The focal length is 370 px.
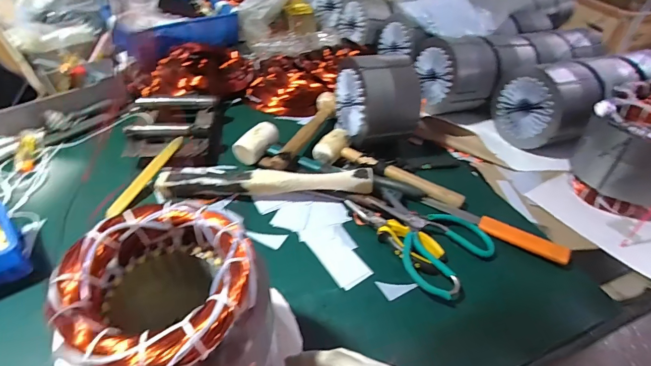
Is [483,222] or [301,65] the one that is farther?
[301,65]

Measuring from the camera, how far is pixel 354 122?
0.657 meters

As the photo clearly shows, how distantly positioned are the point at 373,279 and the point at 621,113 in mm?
454

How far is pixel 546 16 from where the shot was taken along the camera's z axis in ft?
3.312

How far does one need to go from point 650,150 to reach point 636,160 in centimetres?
3.6

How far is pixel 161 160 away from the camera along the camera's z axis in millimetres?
592

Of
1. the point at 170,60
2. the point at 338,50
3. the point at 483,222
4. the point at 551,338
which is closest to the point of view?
the point at 551,338

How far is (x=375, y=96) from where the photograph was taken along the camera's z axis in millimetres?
597

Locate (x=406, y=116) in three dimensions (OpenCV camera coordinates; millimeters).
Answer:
(136, -112, 622)

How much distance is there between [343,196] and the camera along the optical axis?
1.864 ft

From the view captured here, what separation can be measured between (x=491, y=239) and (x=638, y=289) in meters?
0.200

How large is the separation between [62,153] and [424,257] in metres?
0.623

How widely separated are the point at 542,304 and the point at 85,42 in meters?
0.899

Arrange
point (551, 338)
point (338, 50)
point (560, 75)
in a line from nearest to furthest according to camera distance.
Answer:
point (551, 338) → point (560, 75) → point (338, 50)

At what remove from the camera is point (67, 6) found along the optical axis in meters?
0.901

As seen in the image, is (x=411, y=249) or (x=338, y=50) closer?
(x=411, y=249)

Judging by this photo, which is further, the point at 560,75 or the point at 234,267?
the point at 560,75

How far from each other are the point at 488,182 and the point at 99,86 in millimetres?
739

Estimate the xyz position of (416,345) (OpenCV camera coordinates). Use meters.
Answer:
(0.111, 0.200, 0.455)

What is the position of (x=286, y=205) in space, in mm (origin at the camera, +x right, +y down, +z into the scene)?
(-60, 35, 570)

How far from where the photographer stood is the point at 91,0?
87.4cm

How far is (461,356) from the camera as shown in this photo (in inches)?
18.37

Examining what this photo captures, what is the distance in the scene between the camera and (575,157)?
64.5 centimetres
